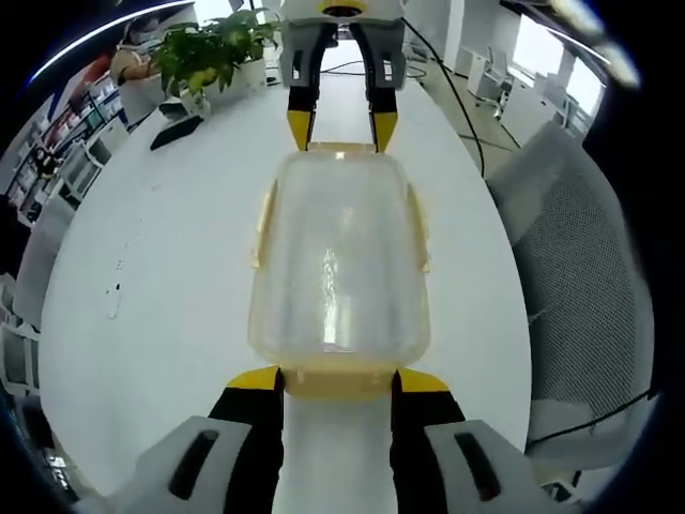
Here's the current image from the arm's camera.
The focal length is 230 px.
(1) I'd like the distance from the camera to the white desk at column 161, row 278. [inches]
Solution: 9.2 inches
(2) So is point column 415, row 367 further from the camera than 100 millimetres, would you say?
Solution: yes
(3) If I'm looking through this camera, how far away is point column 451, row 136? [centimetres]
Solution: 35.4 centimetres
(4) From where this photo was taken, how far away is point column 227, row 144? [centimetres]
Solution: 35.5 centimetres
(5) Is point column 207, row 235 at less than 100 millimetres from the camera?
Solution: no
